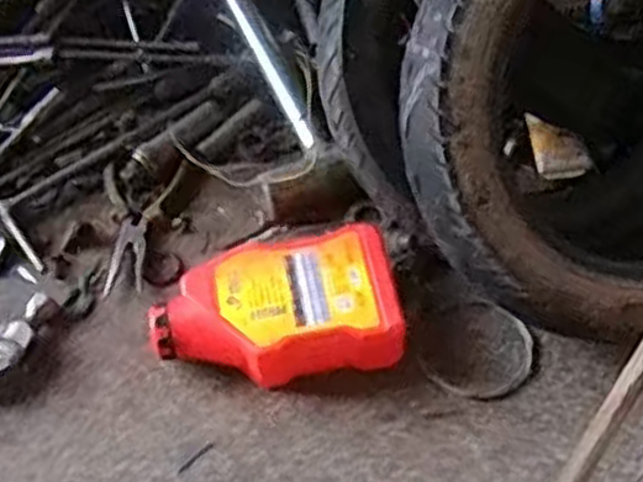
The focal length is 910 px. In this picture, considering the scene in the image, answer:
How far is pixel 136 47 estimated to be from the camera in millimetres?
1032

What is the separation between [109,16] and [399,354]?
54.5 cm

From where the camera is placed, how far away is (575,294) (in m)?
0.730

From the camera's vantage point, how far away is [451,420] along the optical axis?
2.518 ft

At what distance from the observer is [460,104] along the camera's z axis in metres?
0.707

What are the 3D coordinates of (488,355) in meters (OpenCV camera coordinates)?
(0.146, 0.101, 0.805)

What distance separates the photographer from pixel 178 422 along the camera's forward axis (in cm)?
78.0

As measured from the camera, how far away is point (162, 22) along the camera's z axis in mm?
1065

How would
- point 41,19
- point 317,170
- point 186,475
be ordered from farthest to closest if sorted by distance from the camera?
point 41,19, point 317,170, point 186,475

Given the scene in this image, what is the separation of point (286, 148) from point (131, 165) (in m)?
0.163

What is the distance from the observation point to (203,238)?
0.902 m

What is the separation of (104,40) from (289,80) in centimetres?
21.9

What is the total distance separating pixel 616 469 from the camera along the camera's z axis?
739mm

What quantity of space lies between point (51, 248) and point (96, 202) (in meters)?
0.067

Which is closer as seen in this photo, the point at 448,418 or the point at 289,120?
the point at 448,418

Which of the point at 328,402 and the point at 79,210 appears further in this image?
the point at 79,210

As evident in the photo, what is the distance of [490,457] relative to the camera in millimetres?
742

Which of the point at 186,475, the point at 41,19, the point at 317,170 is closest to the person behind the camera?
the point at 186,475

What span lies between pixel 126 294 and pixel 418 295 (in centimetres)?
27.7

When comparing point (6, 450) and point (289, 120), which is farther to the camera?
point (289, 120)

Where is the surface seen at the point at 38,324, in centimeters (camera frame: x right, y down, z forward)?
(-26.1, 7.7, 82.8)

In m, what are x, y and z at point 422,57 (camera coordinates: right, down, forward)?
(0.078, -0.141, 0.724)

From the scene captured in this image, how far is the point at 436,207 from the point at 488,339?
0.159m
